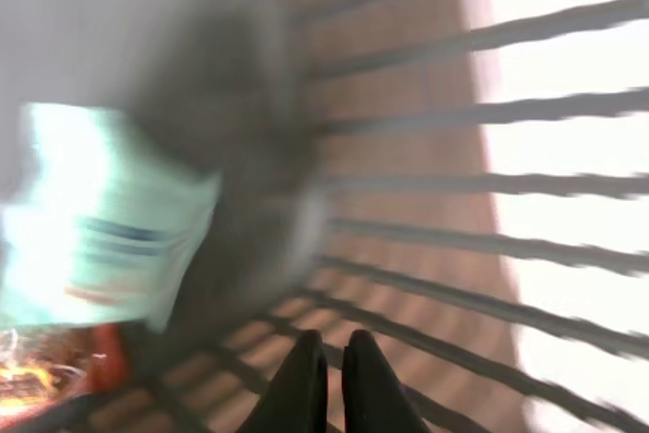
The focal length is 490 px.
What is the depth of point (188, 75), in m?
0.271
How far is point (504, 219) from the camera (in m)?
0.235
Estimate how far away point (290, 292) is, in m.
0.306
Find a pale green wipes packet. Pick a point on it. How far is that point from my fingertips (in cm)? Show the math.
Where the fingertips would meet: pixel (324, 356), depth ≈ 9.5 cm
Pale green wipes packet: pixel (105, 222), depth ≈ 22.3 cm
Ahead = object depth - fingertip depth = 22.3 - 9.5 = 12.8 cm
Right of the fingertips ≈ -10.2 cm
Down from the fingertips ≈ -1.6 cm
Total distance = sqrt(ahead^2 + right^2 + down^2) = sqrt(12.8^2 + (-10.2)^2 + (-1.6)^2) = 16.4 cm
